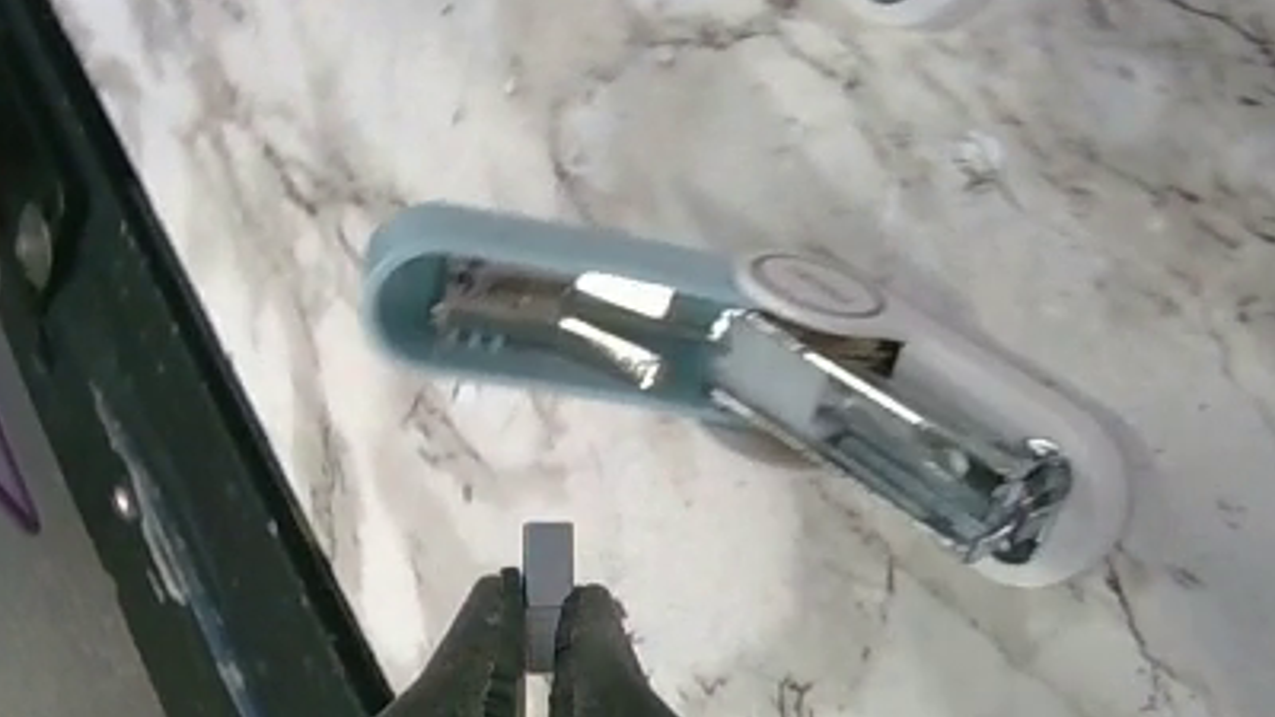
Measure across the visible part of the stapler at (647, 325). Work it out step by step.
Actual span ~ 11.1 cm
Opposite edges: (383, 230), (1126, 499)
Span in pixels = sqrt((1126 - 383)**2 + (499 - 230)**2) = 790 px
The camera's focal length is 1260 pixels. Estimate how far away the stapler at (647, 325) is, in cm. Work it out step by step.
Distance from the camera = focal length * actual span / span in pixels = 1260 * 11.1 / 790 = 17.7 cm
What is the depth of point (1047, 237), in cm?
17.6
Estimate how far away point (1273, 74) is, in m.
0.151
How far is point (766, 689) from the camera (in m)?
0.231
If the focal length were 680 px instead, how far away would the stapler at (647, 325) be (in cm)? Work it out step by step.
Distance from the camera = focal length * actual span / span in pixels = 680 * 11.1 / 790 = 9.6 cm
